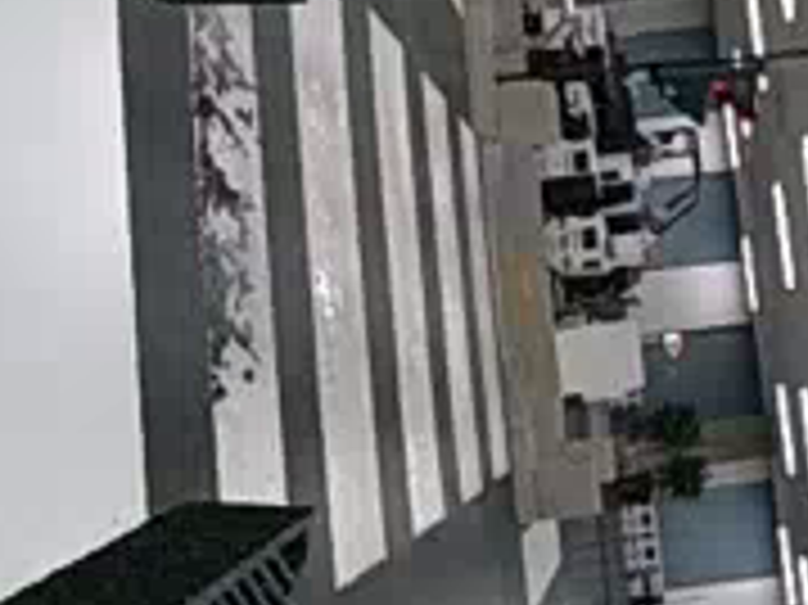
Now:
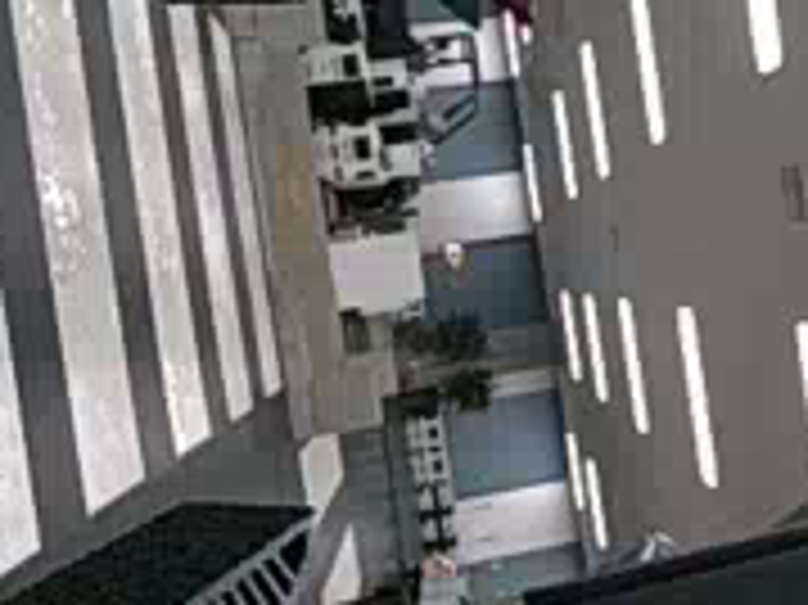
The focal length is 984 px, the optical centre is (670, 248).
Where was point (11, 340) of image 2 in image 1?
[281, 421]
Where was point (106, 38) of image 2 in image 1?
[372, 145]
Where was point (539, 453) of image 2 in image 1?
[751, 547]
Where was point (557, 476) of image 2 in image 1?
[769, 572]
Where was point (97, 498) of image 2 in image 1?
[345, 573]
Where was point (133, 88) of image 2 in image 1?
[393, 187]
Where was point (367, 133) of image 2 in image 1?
[594, 223]
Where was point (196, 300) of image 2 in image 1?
[437, 386]
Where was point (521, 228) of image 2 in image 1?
[737, 318]
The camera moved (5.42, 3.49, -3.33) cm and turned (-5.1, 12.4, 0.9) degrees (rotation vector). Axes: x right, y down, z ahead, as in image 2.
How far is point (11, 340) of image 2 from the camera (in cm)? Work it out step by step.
Same point in image 1: (281, 421)
Lens distortion: small
Corrected for the turn = (281, 421) rotated by (5.1, -12.4, -0.9) degrees = (17, 355)
Disparity in y = 355 - 340 = 15 px
Pixels from centre = 355 - 248 = 107 px
Depth = (focal length * move down - pixels from centre * move ahead) / disparity = (984 * 3.49 - 107 * (-3.33)) / 15 = (3434.16 - (-356.31)) / 15 = 3790.47 / 15 = 252.7 cm
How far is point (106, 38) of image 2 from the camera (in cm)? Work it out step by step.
Same point in image 1: (372, 145)
Lens distortion: small
Corrected for the turn = (372, 145) rotated by (5.1, -12.4, -0.9) degrees = (110, 47)
Disparity in y = 47 - 38 = 9 px, too small to triangulate
Estimated depth ~ 367.2 cm
